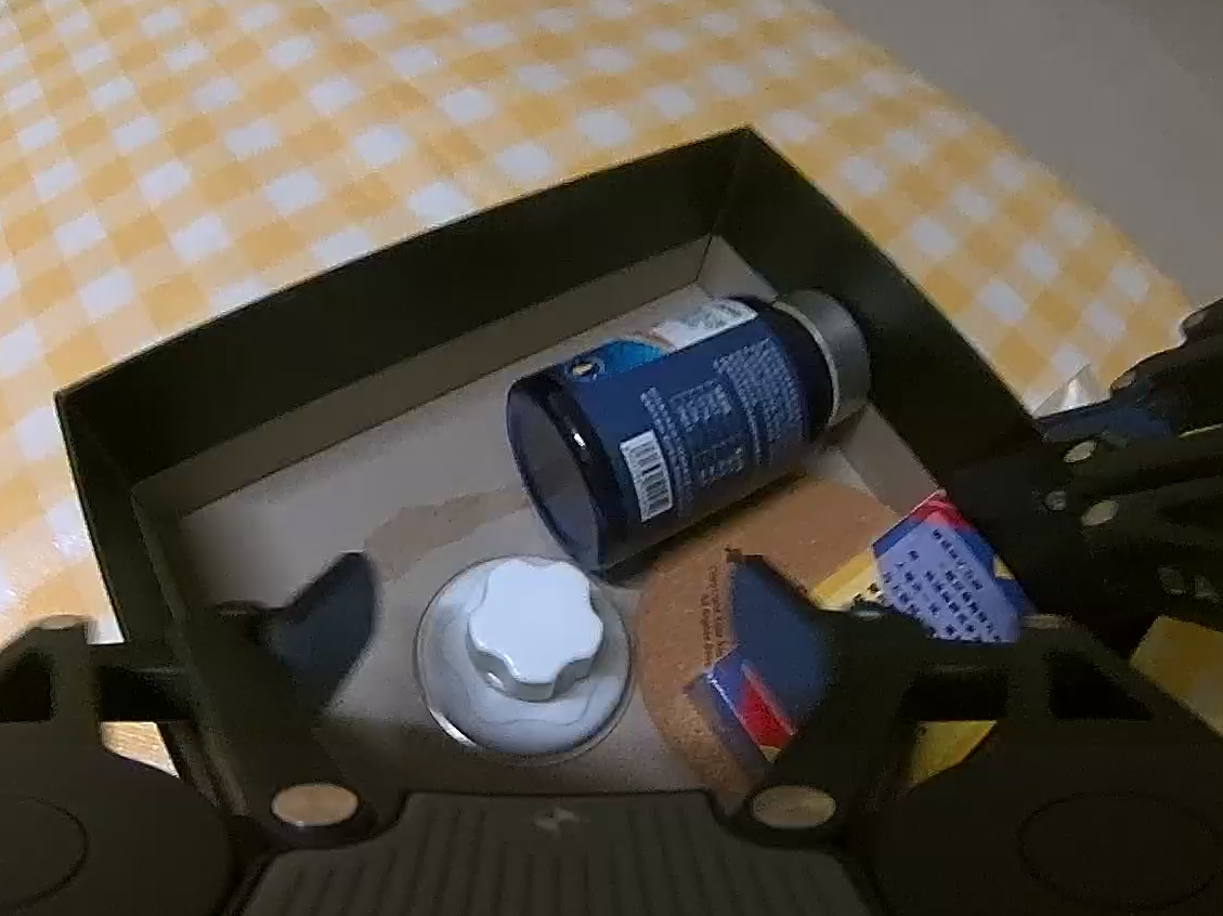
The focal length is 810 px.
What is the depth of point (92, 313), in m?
0.26
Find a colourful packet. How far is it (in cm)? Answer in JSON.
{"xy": [947, 578], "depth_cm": 20.4}
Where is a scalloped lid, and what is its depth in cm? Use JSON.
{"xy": [521, 638], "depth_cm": 17.3}
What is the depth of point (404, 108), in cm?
33.3
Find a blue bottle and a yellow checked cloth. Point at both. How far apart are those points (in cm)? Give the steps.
Blue bottle: pixel (687, 427), depth ≈ 19.8 cm
Yellow checked cloth: pixel (340, 26), depth ≈ 36.4 cm
Offset in the image plane ≈ 23.2 cm
Depth offset = 36.4 − 19.8 = 16.6 cm
Straight-line distance = √(offset in the image plane² + depth offset²) = √(23.2² + 16.6²) = 28.5 cm
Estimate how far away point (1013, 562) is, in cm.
19.8
